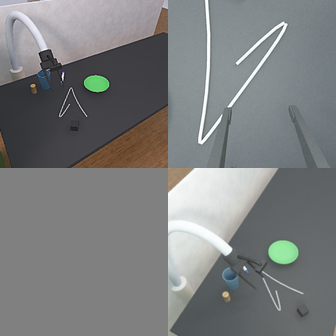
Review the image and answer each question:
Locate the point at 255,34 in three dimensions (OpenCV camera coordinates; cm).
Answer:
(0.7, -8.3, 23.4)

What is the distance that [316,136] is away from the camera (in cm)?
21.6

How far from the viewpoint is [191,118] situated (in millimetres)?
234

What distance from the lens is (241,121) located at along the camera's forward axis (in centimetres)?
22.7

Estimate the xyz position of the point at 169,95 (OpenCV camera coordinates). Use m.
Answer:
(-0.143, 0.020, 0.240)

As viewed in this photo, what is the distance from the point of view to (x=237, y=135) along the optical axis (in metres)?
0.226

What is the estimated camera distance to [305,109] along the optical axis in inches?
8.65

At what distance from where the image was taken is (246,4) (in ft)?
0.784

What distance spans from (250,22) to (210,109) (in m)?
0.162

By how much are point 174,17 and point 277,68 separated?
205 mm

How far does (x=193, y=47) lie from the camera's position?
242 millimetres

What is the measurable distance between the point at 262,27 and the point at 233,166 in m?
0.233

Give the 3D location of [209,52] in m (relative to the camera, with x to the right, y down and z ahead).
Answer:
(-0.072, -0.054, 0.235)

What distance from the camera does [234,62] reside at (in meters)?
0.234

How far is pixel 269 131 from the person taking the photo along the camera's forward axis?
22.2 cm

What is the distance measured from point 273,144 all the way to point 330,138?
88 millimetres
